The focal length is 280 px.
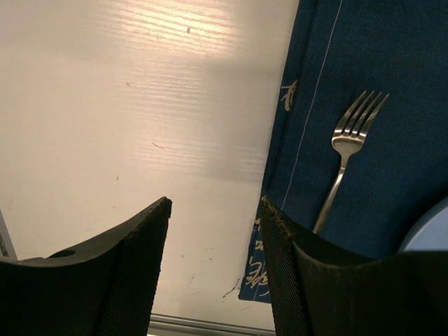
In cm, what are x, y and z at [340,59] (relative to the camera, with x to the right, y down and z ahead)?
(8.6, -8.1, 20.0)

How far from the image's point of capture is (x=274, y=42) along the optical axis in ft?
0.655

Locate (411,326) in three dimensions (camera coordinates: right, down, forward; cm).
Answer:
(2.4, 2.0, 3.5)

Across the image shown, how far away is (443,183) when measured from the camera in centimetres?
23.9

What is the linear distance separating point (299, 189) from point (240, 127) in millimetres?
80

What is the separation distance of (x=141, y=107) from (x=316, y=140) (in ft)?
0.493

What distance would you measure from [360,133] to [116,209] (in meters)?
0.243

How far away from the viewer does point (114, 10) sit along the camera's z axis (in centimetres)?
19.8

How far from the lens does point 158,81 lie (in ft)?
0.723

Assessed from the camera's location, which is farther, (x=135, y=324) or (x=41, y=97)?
(x=41, y=97)

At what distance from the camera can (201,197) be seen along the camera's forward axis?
0.269 m

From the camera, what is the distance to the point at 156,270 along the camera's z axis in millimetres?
125

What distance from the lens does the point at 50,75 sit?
0.224 m

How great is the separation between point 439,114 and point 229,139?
0.546 feet

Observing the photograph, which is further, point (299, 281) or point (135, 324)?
point (135, 324)

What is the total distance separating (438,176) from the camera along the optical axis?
236 mm

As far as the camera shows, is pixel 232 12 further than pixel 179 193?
No
